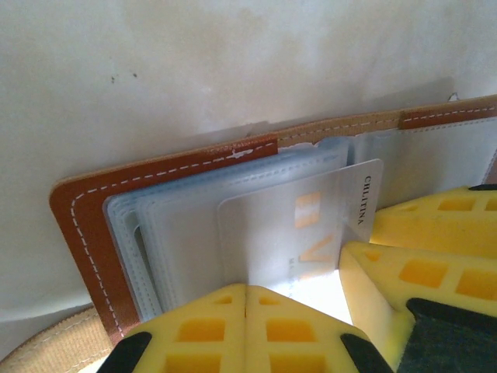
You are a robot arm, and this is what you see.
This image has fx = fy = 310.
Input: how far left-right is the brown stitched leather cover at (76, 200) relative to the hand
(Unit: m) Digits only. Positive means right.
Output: -0.039
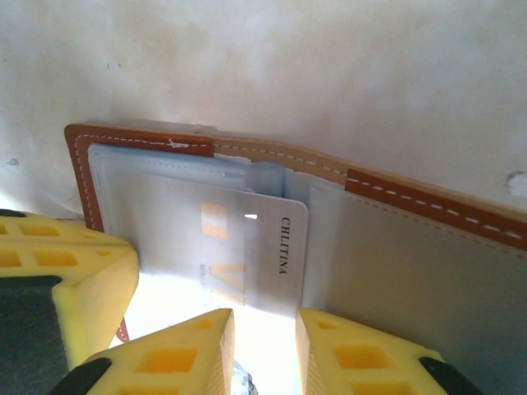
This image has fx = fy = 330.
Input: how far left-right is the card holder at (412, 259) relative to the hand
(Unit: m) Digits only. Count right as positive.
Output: 0.033
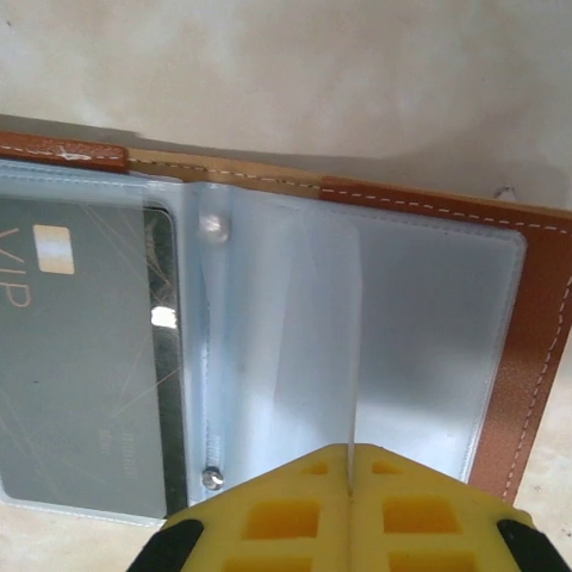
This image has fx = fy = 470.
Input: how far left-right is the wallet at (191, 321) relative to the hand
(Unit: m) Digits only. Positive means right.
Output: -0.038
